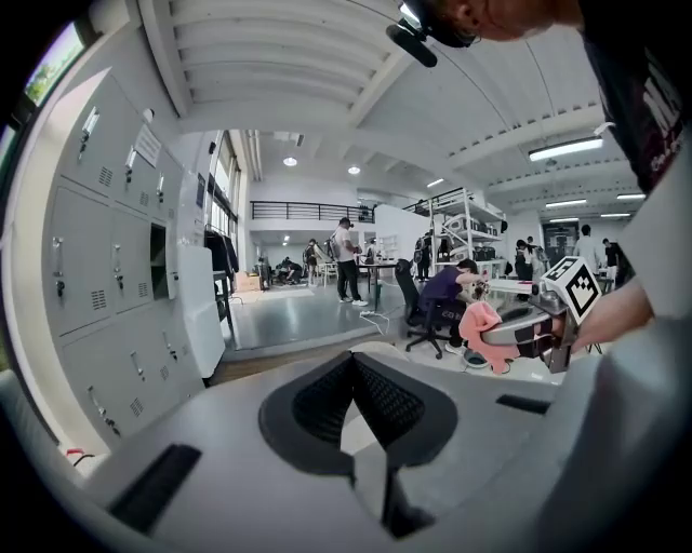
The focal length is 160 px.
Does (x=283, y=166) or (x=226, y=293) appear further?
(x=283, y=166)

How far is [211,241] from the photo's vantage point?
2087mm

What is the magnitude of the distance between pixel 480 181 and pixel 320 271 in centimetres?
521.4

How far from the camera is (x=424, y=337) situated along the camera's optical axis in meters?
1.78

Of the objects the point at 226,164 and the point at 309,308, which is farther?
the point at 226,164

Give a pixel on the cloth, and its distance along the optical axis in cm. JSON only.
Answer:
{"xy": [478, 325], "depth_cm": 18.6}

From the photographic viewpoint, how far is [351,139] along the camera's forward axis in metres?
1.65

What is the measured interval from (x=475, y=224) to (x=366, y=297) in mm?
2337

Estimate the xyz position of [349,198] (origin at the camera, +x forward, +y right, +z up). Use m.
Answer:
(6.869, 0.120, 3.362)

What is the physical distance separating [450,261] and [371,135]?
2101 mm

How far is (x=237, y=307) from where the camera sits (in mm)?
2846

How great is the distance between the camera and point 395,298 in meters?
3.25

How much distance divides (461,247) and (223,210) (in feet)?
17.34

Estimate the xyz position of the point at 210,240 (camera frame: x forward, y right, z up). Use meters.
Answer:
(2.072, -2.130, 0.516)

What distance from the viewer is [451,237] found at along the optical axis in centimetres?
201.2

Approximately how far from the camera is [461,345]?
1549 millimetres

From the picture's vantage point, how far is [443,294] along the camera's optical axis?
144.5cm

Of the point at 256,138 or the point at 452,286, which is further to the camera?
the point at 256,138
